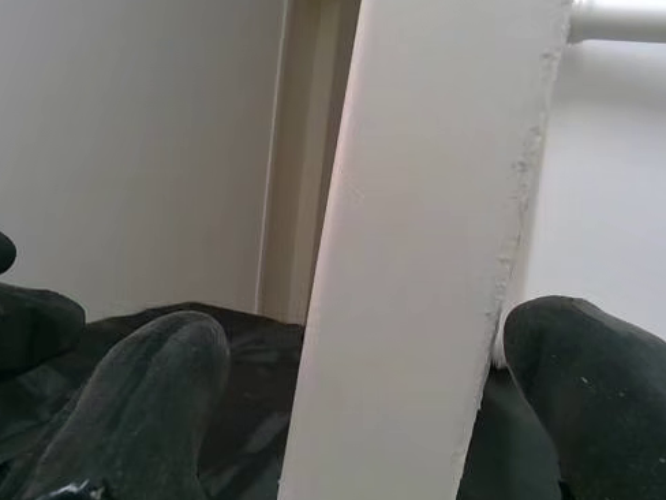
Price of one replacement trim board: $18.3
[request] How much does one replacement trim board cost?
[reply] $18.3
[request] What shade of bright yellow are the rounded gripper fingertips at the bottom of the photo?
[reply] They aren't yellow; they're dark grey or black.
[request] Which would the camera see as farther away: the point at (157, 411) or the point at (367, 141)?
[reply] the point at (367, 141)
[request] the point at (584, 495) vs the point at (371, 454), which is further away
[reply] the point at (371, 454)
[request] In this picture, how far from the camera is the spot at (416, 294)? Report lengths in inches.
[reply] 3.8 inches
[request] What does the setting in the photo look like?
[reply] It looks like an indoor space with plain, pale wall-like surfaces in the background.
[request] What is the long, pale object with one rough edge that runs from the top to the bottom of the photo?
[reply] It is a long, flat white board or panel.
